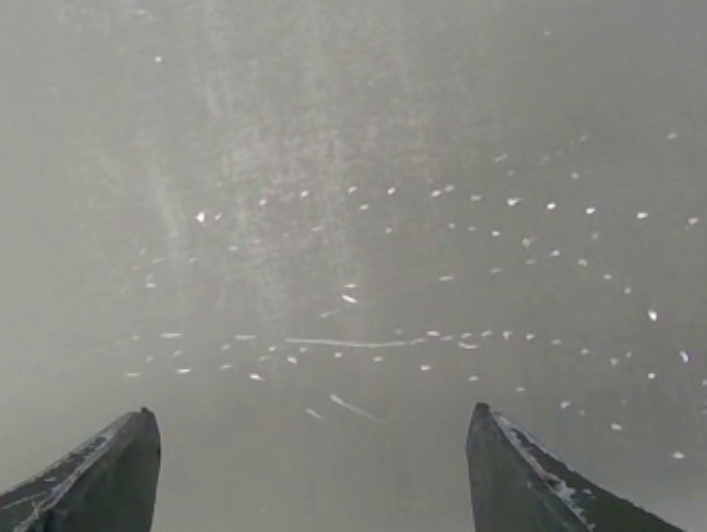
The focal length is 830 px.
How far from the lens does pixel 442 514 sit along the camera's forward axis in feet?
0.87

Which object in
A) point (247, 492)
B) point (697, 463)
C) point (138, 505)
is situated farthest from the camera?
point (247, 492)

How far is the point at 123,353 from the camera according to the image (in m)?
0.28

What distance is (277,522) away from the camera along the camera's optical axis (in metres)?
0.28

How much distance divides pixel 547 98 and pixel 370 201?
0.208 feet

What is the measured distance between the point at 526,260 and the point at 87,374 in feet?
0.51

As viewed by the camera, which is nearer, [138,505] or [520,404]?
[138,505]

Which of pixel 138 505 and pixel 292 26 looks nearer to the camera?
pixel 138 505

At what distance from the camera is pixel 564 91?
26.0 centimetres

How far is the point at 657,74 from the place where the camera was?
0.841 ft

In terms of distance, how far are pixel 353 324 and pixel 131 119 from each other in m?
0.10

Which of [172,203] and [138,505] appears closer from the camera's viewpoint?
[138,505]

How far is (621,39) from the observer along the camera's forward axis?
0.26 m

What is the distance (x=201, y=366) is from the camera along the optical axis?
0.915 feet

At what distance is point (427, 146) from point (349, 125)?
0.086 ft

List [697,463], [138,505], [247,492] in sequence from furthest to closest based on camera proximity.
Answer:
[247,492]
[697,463]
[138,505]

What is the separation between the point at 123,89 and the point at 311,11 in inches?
2.71

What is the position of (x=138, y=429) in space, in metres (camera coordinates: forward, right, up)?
(0.130, -0.034, -0.026)

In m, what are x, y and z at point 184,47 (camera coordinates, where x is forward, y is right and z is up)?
(0.280, -0.056, 0.073)

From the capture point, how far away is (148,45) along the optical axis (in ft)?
0.92

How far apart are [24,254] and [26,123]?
46mm

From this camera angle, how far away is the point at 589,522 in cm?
9.4

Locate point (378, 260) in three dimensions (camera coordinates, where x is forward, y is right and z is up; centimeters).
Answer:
(27.0, 0.8, 0.1)
